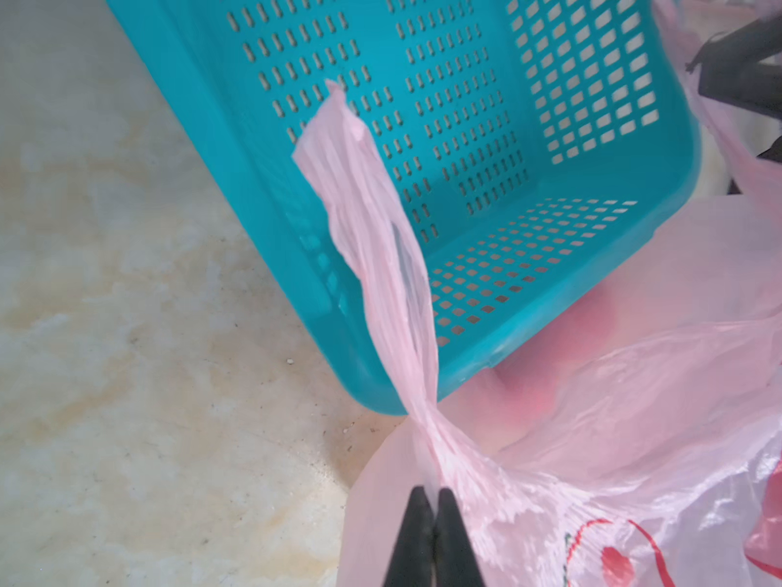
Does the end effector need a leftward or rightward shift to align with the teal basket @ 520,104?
right

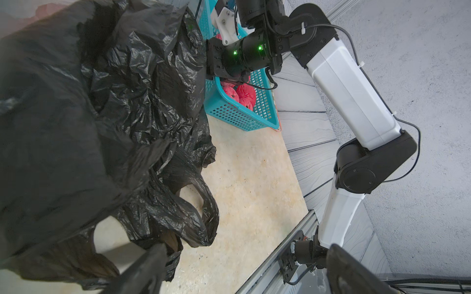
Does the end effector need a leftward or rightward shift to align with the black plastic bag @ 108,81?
left

